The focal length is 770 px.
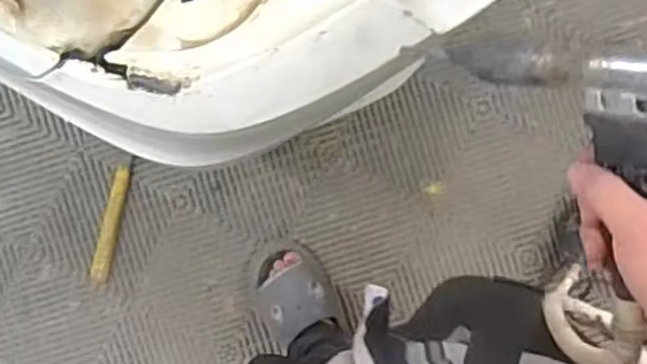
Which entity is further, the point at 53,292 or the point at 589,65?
the point at 53,292

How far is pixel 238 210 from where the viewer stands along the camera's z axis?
123.2cm

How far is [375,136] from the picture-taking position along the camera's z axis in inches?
50.06

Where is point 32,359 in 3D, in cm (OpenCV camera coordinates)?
(-44.4, 27.1, 113.9)

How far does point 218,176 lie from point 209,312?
220 millimetres

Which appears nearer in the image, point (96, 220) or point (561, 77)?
point (561, 77)

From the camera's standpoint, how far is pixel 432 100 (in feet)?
4.208

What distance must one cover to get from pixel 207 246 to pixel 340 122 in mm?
296

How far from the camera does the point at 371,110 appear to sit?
1.270m

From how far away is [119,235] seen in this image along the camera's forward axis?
1.193 m

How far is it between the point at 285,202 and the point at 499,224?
35.5cm

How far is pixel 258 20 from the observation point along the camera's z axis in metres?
0.590

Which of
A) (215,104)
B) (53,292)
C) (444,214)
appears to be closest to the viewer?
(215,104)

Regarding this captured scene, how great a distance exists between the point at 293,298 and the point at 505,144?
0.433m

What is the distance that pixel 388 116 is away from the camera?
127.5cm

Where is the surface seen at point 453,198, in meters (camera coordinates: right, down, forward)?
(0.215, 0.027, 1.290)

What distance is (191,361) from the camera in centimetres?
120.6

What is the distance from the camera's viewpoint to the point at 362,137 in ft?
4.157

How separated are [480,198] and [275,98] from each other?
0.742m

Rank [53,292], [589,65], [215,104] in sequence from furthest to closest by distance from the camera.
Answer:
[53,292] > [215,104] > [589,65]

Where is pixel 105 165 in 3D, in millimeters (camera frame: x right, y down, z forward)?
(-343, -25, 1188)

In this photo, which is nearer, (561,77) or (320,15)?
(561,77)

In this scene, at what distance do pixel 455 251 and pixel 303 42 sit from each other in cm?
75.5
